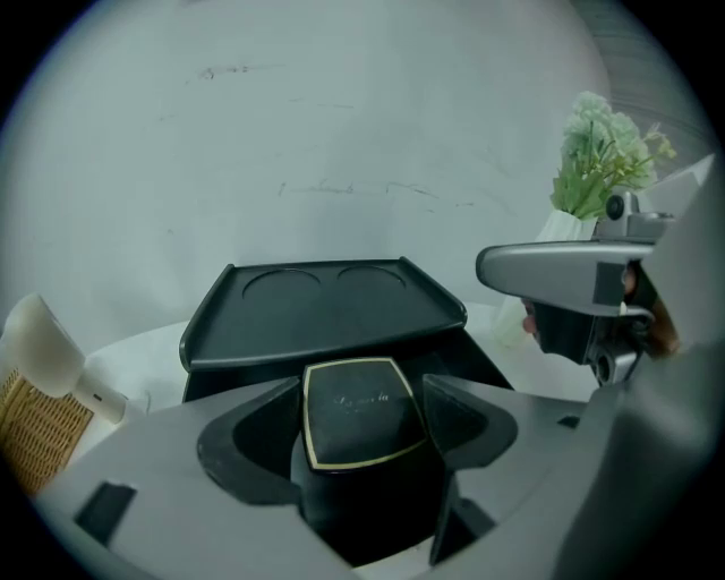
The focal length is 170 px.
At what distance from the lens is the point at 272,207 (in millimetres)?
181

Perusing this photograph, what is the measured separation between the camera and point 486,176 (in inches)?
9.05

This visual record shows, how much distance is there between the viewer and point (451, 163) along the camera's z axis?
0.206 m

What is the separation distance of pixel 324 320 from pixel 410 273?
0.459 ft

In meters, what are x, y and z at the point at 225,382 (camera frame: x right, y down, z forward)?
(-0.115, 0.077, 0.112)

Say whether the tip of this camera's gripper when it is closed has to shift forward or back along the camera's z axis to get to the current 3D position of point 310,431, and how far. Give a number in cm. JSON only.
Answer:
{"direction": "back", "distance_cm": 3.0}

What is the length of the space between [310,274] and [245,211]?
0.114 meters

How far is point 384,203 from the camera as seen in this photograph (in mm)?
219

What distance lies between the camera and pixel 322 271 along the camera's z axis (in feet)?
0.713

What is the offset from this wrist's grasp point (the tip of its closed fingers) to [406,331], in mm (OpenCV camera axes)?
(31, -18, 36)

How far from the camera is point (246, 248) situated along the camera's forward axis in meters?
0.196

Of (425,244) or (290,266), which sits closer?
(290,266)

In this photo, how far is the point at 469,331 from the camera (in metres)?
0.250

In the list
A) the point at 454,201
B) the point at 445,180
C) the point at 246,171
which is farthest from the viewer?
the point at 454,201

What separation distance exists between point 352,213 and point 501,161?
0.304 metres

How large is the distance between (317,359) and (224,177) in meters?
0.222

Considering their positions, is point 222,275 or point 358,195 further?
point 358,195

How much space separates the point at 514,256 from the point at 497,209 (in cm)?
32.9

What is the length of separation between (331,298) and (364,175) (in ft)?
0.521

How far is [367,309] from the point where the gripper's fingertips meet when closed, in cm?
6.6

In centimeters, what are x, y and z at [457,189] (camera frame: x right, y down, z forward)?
(15.4, -16.6, 23.3)

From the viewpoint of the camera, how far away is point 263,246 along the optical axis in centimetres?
20.2

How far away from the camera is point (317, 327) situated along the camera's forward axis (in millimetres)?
140

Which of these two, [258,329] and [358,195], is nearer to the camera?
[258,329]

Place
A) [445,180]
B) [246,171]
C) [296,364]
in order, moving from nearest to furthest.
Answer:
[296,364] < [246,171] < [445,180]

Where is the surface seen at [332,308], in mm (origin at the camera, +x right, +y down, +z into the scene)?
(-29, 17, 161)

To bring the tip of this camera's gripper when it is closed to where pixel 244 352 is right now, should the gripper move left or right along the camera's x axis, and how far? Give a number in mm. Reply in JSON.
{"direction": "left", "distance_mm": 95}
